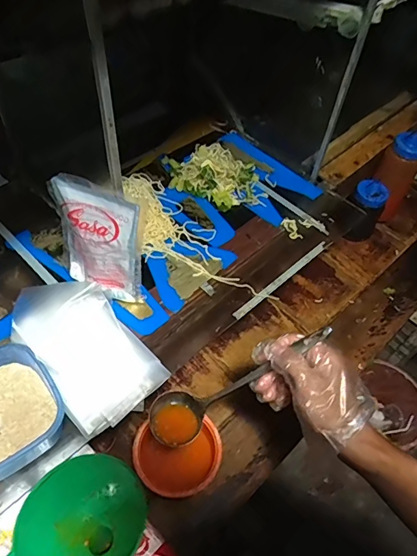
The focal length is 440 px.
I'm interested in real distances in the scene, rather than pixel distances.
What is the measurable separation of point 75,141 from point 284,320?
44.8 centimetres

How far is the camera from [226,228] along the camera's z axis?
2.213 ft

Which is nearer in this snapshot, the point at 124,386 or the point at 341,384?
the point at 341,384

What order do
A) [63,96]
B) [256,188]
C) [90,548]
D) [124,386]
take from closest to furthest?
1. [90,548]
2. [124,386]
3. [63,96]
4. [256,188]

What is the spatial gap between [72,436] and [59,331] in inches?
4.94

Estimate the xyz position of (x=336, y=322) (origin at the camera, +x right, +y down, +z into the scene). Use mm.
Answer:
(218, 76, 748)

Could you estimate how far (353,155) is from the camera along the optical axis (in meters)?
0.81

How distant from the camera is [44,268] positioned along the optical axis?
0.61 m

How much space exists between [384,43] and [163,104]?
57.3cm

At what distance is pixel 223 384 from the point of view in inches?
26.45

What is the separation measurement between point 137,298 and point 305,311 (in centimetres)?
32.1

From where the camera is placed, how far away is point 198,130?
2.800 feet

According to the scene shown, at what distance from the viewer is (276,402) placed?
0.48m

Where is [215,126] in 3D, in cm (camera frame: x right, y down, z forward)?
(1.4, -29.2, 84.8)

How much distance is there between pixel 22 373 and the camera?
19.13 inches

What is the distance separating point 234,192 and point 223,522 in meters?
0.48

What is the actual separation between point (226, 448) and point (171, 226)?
1.082ft

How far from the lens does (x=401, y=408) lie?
1.41 meters

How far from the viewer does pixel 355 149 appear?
82.5 centimetres

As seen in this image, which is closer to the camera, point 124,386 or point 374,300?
point 124,386

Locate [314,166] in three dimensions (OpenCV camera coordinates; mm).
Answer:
(183, -194, 765)

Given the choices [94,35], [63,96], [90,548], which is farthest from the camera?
[63,96]

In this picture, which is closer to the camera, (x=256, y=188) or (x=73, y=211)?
(x=73, y=211)
